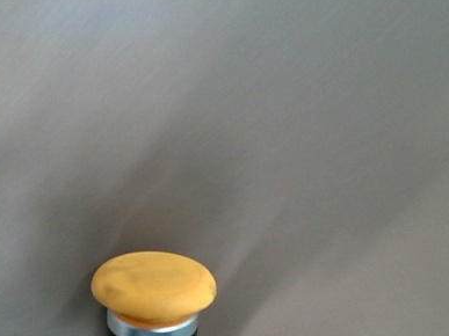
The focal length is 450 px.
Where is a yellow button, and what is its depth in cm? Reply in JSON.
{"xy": [154, 290], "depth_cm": 12.5}
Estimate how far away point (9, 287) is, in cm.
16.1
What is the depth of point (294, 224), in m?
0.173
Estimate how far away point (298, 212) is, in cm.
17.2
